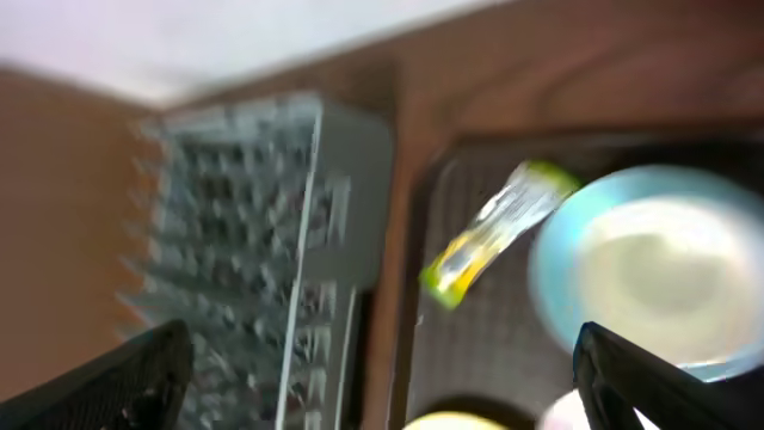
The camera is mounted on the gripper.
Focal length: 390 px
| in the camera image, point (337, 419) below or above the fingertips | below |
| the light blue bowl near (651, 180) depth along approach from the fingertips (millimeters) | 149 |
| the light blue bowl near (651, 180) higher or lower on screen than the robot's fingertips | higher |
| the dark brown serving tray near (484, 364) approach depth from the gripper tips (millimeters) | 169 |
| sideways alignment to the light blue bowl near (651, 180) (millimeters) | right by 164 |
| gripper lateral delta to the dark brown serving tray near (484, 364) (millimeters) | right by 87 |
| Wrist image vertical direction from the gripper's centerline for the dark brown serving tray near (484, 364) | down |
